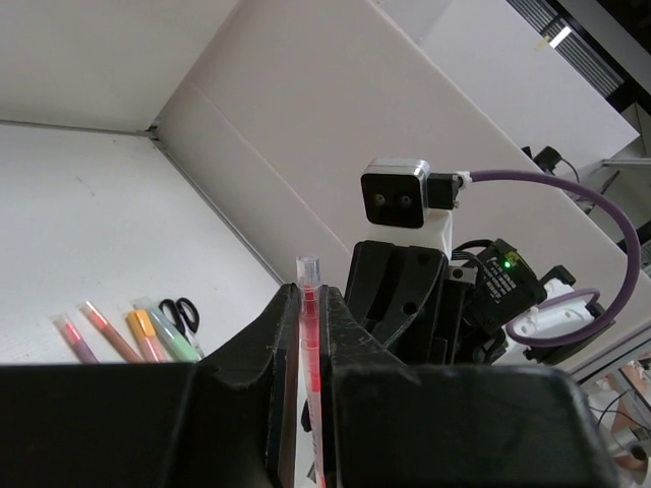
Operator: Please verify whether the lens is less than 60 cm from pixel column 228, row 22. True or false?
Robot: false
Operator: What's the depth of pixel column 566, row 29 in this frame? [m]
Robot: 3.212 m
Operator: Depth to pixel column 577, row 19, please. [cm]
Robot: 319.7 cm
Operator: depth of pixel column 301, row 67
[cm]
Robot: 82.4 cm
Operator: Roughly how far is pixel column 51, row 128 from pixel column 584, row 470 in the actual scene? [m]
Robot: 0.846 m
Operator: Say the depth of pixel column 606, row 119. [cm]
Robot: 184.8 cm
